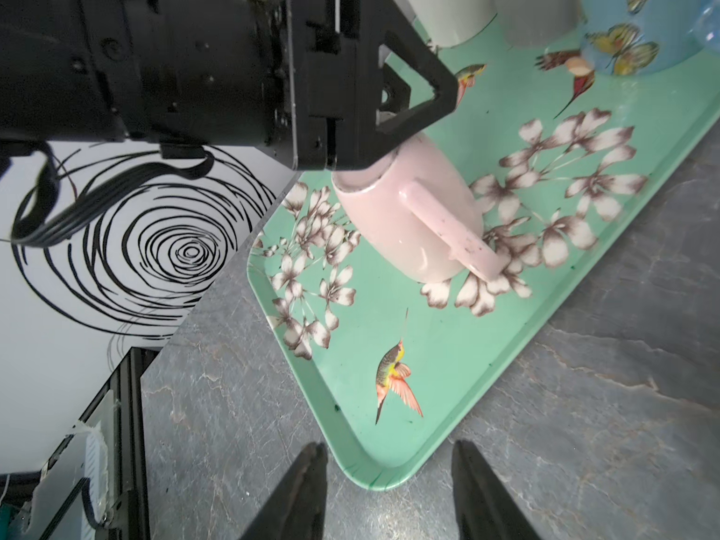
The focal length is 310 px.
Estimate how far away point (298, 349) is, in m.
0.30
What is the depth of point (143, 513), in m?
0.35
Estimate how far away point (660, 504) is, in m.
0.15
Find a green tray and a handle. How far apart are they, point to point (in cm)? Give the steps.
Green tray: at (661, 109), depth ≈ 20.2 cm
Handle: at (471, 251), depth ≈ 18.8 cm
Gap in the image plane ≈ 15.4 cm
Depth gap = 20.2 - 18.8 = 1.4 cm
Straight-line distance = √(gap in the image plane² + depth gap²) = √(15.4² + 1.4²) = 15.5 cm
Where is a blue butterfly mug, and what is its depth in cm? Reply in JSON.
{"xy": [639, 36], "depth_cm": 19.4}
